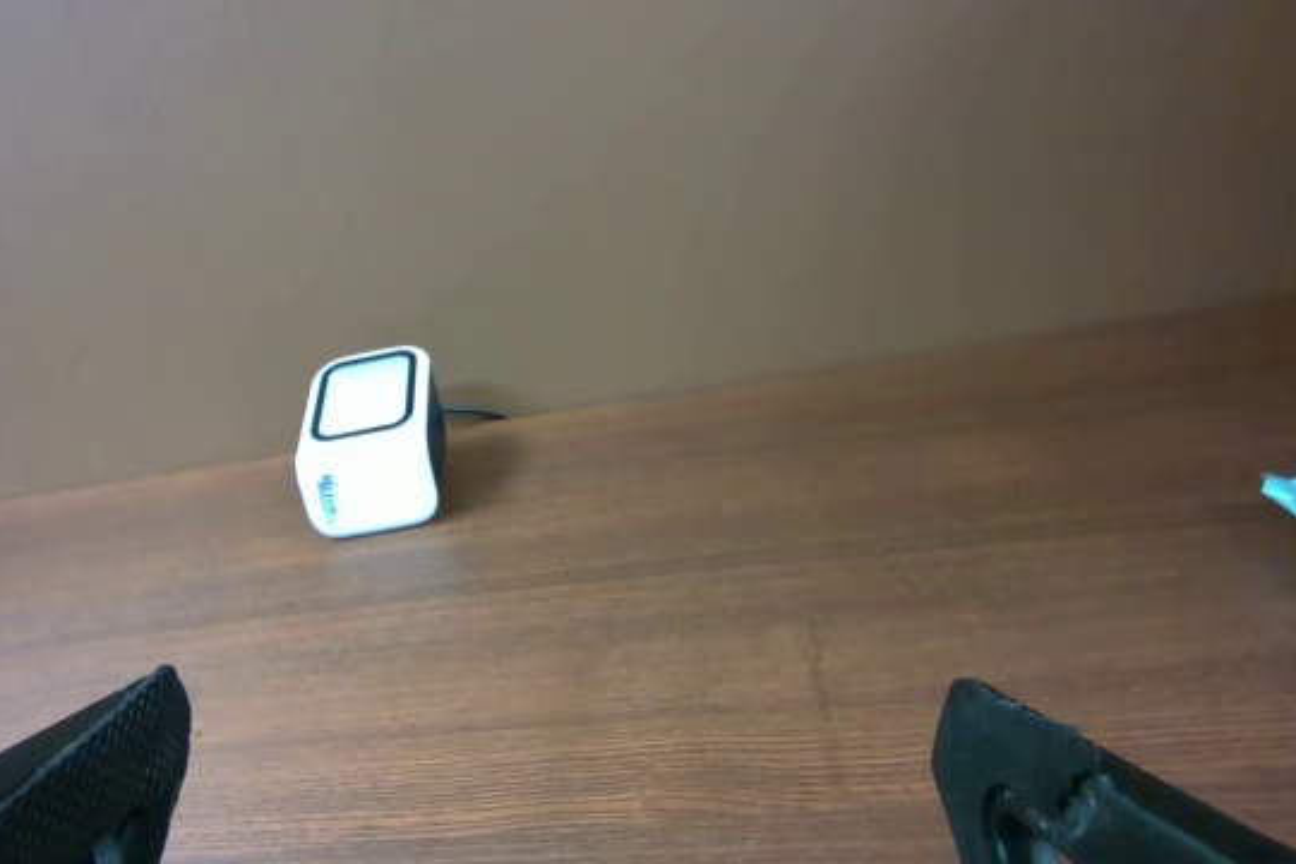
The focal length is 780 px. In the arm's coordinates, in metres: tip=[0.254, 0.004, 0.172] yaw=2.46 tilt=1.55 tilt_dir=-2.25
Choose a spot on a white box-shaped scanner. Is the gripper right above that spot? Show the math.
White box-shaped scanner: pixel (373, 421)
Going straight down, the gripper lands: below the picture
Error right in the picture ≈ -0.153 m
Error up in the picture ≈ 0.398 m
Picture right, in the arm's axes = (cos(yaw), sin(yaw)) = (cos(2.46), sin(2.46)) = (-0.777, 0.630)
Picture up, in the arm's axes = (-sin(yaw), cos(yaw)) = (-0.630, -0.777)
Move = error right × picture right + error up × picture up = -0.153 × (-0.777, 0.630) + 0.398 × (-0.630, -0.777) = (-0.132, -0.406) m
New position = tip + move = (0.254, 0.004) + (-0.132, -0.406) = (0.122, -0.402) m
Length of the move = √((-0.132)² + (-0.406)²) = 0.427 m
Lined up (within 0.02 m)? 0.427 ≥ 0.02, so no
